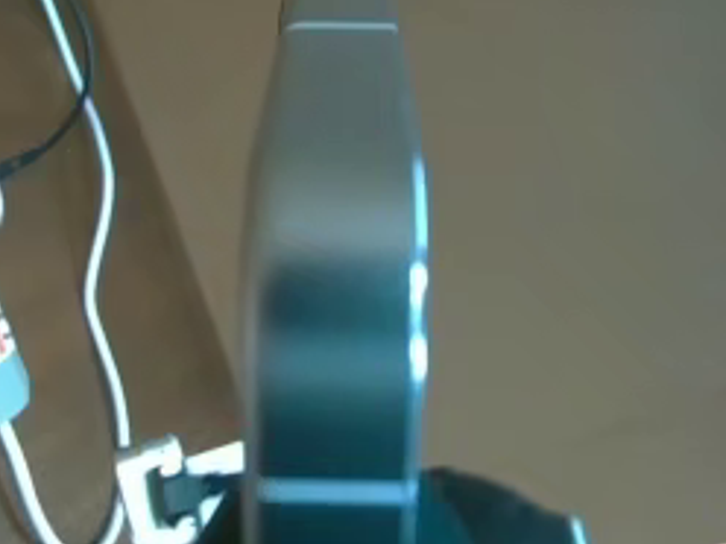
How distant is the spot at pixel (513,504) from the spot at pixel (60,7), in centimeters?
Answer:
Best guess: 67.2 centimeters.
How distant is the spot at pixel (150,115) from the spot at pixel (563,153), in centimeters?
Answer:
Best guess: 39.9 centimeters.
How distant is the spot at pixel (663,393) from the spot at pixel (159,288), in centimeters?
Answer:
Best guess: 46.4 centimeters.
Find out if the spot at pixel (159,288) is farther than 58 centimeters from the camera
Answer:
Yes
